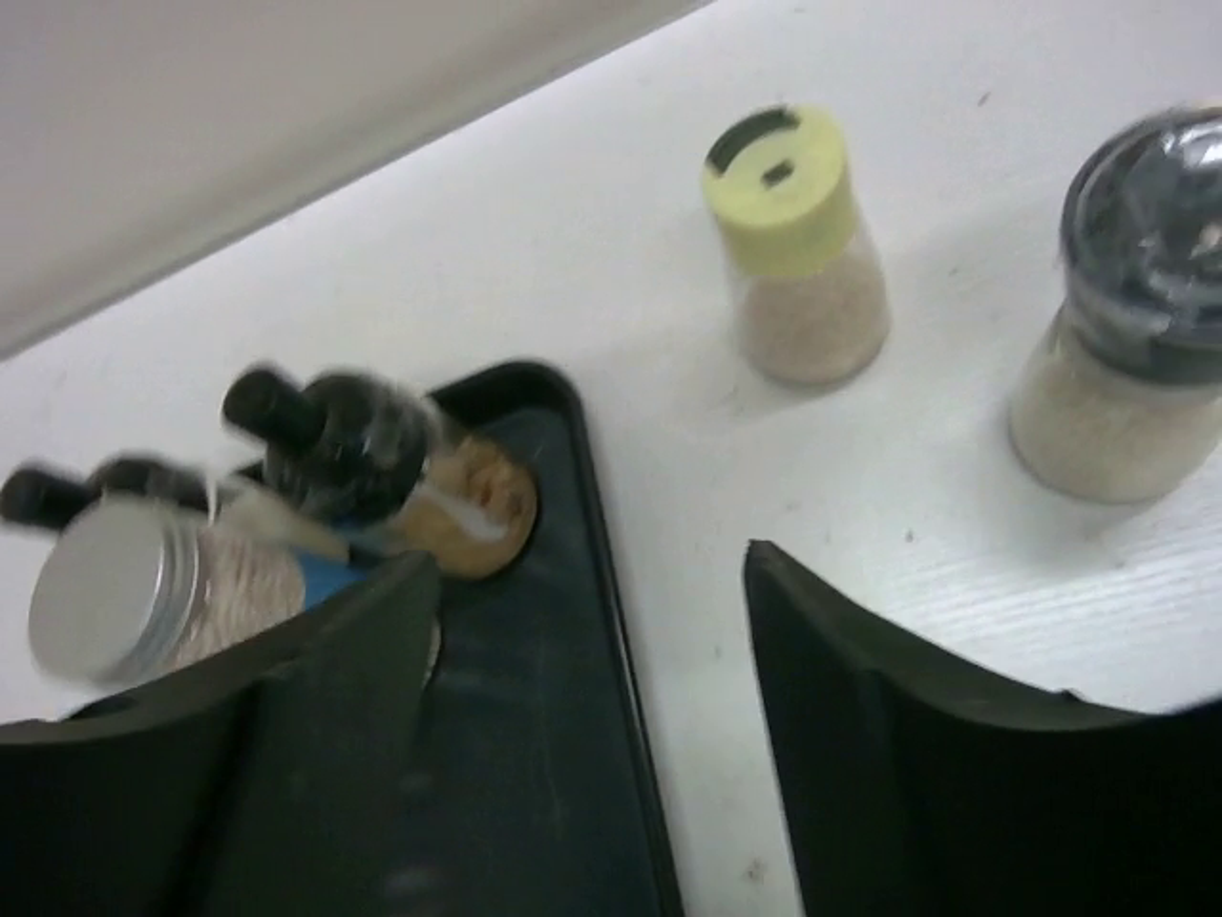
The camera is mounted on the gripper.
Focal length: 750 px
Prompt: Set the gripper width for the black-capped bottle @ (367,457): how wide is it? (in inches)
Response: 2.3

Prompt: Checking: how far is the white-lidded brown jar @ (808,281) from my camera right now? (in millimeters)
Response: 259

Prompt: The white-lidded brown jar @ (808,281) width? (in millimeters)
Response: 48

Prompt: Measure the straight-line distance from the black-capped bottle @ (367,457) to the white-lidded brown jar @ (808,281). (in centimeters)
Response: 16.4

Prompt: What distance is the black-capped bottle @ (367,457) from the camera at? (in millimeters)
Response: 260

